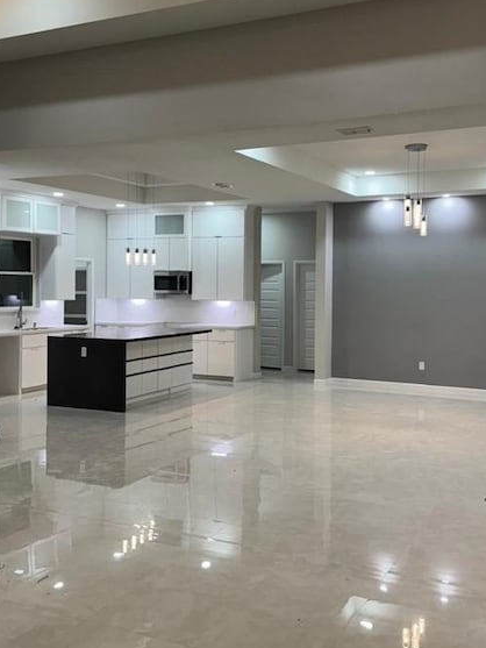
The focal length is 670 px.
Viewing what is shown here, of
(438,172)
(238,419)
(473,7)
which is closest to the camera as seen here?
(473,7)

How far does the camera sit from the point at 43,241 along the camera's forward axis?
1062 centimetres

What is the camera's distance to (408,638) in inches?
115

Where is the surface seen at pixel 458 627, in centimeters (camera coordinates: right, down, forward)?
(95, 133, 300)

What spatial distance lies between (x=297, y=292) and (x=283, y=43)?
7486 millimetres

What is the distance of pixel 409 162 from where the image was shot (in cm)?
864

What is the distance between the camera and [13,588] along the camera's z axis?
341cm

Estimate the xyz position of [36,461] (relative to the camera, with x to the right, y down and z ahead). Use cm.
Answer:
(-174, 115, 587)

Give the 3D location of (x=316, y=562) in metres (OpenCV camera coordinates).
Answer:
(0.40, 1.28, 3.70)

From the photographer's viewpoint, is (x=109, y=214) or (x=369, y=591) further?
(x=109, y=214)

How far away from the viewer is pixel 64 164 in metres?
7.16

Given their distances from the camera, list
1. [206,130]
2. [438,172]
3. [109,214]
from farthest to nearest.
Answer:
1. [109,214]
2. [438,172]
3. [206,130]

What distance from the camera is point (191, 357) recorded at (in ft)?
32.2

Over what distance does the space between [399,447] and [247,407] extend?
8.52 ft

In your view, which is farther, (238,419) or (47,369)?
(47,369)

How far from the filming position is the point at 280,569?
3615 millimetres

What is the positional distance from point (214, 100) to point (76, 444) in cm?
341

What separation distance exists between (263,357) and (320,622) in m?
9.75

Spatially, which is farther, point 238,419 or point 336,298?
point 336,298

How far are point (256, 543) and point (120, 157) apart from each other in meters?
4.26

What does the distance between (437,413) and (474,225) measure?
9.73 feet

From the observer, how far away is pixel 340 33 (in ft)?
15.6

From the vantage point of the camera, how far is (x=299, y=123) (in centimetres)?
498
